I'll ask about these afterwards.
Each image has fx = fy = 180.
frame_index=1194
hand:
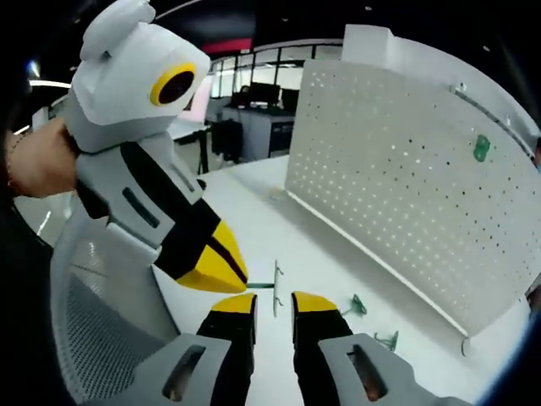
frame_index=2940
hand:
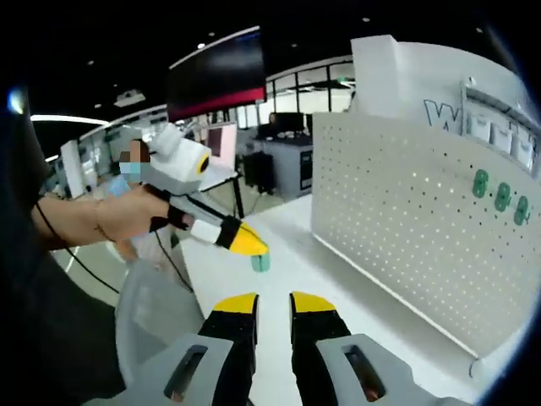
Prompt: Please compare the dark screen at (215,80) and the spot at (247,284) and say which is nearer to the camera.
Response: spot at (247,284)

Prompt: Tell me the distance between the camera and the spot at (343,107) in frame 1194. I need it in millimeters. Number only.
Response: 294

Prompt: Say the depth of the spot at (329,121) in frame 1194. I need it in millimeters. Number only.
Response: 332

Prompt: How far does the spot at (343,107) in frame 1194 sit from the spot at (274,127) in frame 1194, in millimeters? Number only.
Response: 2054

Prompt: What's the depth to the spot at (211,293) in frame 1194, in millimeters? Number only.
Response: 252

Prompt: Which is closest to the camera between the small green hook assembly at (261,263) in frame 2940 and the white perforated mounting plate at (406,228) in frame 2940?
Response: small green hook assembly

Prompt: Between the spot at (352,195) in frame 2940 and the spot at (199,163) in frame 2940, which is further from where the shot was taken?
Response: spot at (352,195) in frame 2940

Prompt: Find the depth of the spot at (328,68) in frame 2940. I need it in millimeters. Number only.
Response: 2896

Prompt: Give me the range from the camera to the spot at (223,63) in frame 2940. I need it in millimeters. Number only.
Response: 525

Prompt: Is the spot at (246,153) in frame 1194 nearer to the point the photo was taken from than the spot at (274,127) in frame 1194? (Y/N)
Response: N

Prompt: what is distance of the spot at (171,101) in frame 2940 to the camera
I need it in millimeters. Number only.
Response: 710

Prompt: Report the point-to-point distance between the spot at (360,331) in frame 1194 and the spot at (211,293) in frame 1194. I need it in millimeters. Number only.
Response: 250

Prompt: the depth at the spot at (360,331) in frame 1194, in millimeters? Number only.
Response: 215

